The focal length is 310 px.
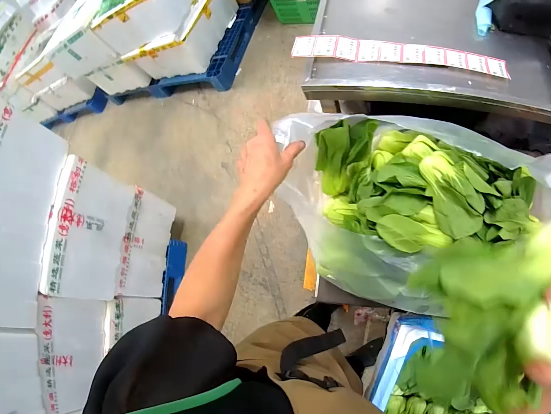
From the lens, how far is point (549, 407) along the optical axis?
176 mm

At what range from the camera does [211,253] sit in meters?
0.39

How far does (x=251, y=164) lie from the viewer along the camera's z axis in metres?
0.42

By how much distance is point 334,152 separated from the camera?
53.0 centimetres

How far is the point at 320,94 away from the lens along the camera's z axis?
657mm

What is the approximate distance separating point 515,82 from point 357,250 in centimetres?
54.2

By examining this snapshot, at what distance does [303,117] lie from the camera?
0.50 metres

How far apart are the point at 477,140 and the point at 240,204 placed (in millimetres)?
473

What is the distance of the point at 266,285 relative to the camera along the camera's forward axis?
1.42 meters

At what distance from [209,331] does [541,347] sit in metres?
0.31

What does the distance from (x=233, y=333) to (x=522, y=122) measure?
1.67m

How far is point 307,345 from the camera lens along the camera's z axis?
473 millimetres

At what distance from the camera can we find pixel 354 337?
1204 mm

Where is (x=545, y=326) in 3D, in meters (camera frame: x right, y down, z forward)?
(0.197, 0.090, 0.151)

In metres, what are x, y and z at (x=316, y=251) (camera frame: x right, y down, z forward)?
(0.076, 0.082, 0.560)

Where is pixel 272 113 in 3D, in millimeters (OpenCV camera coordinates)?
(-31, -515, 1654)
